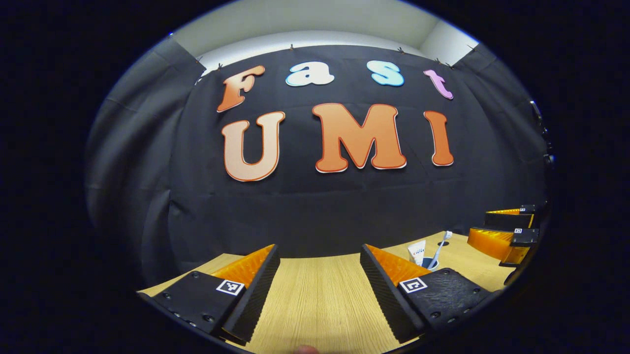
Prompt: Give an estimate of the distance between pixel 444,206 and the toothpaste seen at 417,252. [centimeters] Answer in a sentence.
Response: A straight line from pixel 444,206 to the toothpaste seen at 417,252 would be 43.8 cm long.

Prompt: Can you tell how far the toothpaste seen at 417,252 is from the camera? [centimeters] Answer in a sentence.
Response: Measured from the camera, the toothpaste seen at 417,252 is 26.8 cm away.

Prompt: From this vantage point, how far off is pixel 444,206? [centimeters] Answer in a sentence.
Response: The camera is separated from pixel 444,206 by 52.6 cm.

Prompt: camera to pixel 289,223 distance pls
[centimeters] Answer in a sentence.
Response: The camera is separated from pixel 289,223 by 53.4 cm.

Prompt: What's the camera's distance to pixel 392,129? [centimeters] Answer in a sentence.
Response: In camera coordinates, pixel 392,129 has a depth of 54.5 cm.

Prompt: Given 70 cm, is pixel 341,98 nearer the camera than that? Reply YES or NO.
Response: YES

